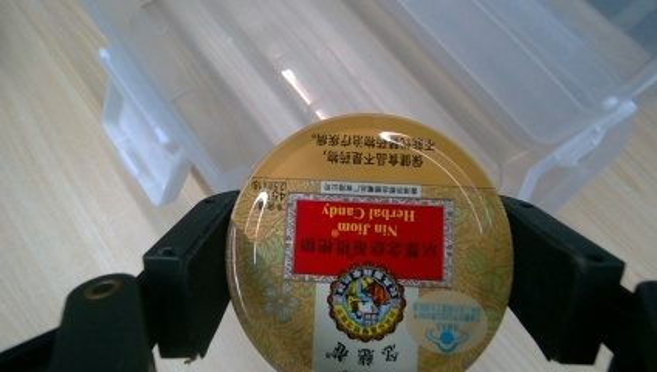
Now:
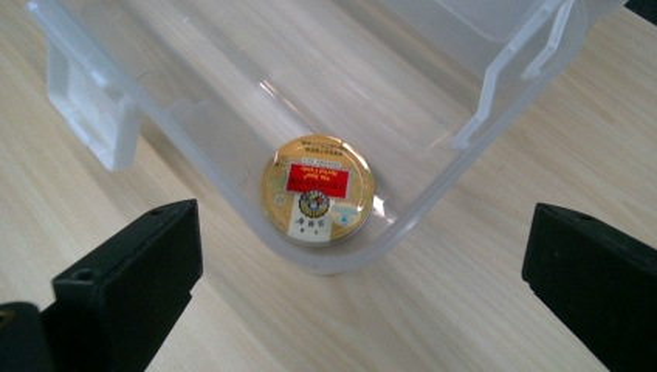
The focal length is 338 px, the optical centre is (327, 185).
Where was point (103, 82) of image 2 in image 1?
[164, 140]
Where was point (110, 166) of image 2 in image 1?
[157, 203]
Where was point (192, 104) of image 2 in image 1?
[230, 129]
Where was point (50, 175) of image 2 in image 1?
[91, 187]
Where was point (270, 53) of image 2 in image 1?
[309, 84]
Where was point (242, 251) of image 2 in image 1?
hidden
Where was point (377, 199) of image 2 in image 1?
hidden
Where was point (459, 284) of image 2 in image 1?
hidden
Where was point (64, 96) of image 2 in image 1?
[115, 124]
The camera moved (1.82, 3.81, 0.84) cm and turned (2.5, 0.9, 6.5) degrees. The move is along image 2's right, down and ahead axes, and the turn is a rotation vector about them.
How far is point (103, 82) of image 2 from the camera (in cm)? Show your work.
Same point in image 1: (164, 140)
Lens distortion: small
With the camera's turn undone = (164, 140) rotated by (-2.5, -0.9, -6.5) degrees = (155, 174)
Disparity in y = 174 - 82 = 92 px
Pixels from centre = 174 - 185 = -11 px
Depth = (focal length × move down - pixels from centre × move ahead) / disparity = (338 × 3.81 - (-11) × 0.84) / 92 = (1287.78 - (-9.24)) / 92 = 1297.02 / 92 = 14.1 cm
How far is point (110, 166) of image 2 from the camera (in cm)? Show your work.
Same point in image 1: (157, 203)
Lens distortion: small
With the camera's turn undone = (157, 203) rotated by (-2.5, -0.9, -6.5) degrees = (154, 238)
Disparity in y = 238 - 166 = 72 px
Pixels from centre = 238 - 185 = 53 px
Depth = (focal length × move down - pixels from centre × move ahead) / disparity = (338 × 3.81 - 53 × 0.84) / 72 = (1287.78 - 44.52) / 72 = 1243.26 / 72 = 17.3 cm
